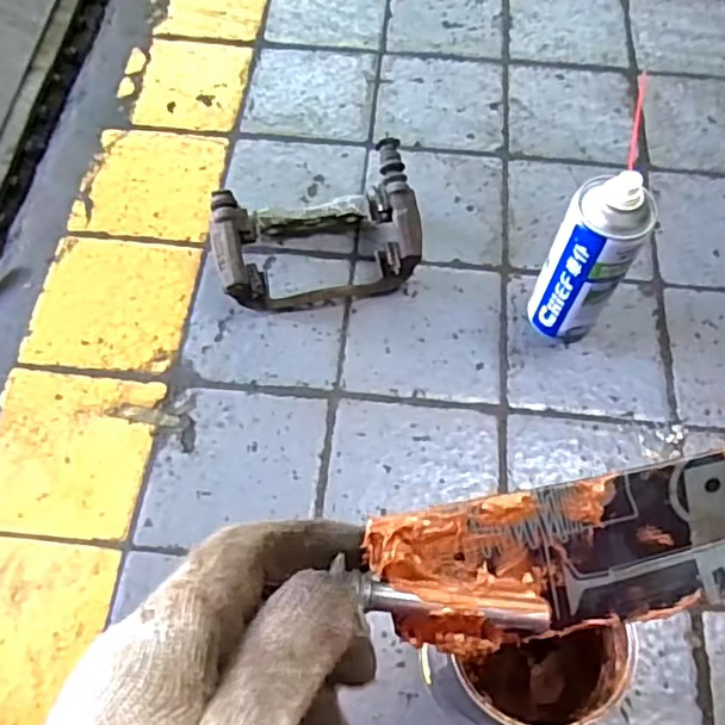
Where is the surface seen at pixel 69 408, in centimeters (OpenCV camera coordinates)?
(-26.6, 4.2, 61.8)

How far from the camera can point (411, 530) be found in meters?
0.23

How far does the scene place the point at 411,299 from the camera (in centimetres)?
66.9

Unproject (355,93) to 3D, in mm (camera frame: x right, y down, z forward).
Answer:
(-8, -318, 802)

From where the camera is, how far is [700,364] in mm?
648

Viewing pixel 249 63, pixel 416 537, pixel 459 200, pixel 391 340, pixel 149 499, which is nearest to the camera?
pixel 416 537

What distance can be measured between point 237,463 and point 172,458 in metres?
0.06

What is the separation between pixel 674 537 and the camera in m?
0.24

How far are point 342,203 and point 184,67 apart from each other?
31.2 cm

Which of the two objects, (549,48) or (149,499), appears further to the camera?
(549,48)

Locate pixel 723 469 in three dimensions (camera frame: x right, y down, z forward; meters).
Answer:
(0.127, 0.038, 0.239)

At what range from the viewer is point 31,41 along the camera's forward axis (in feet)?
2.85

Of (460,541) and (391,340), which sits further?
(391,340)

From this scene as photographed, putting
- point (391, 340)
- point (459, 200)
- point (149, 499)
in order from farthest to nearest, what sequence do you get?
point (459, 200) > point (391, 340) > point (149, 499)

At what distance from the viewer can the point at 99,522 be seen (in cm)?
57.4

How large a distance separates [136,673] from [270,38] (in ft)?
2.70

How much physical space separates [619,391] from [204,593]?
0.51m

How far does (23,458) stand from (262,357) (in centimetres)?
22.7

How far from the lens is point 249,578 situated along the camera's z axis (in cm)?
22.4

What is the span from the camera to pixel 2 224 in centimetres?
77.1

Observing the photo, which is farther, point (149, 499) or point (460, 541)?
point (149, 499)

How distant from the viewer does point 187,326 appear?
2.167 ft

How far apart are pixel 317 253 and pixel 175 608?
0.52 m
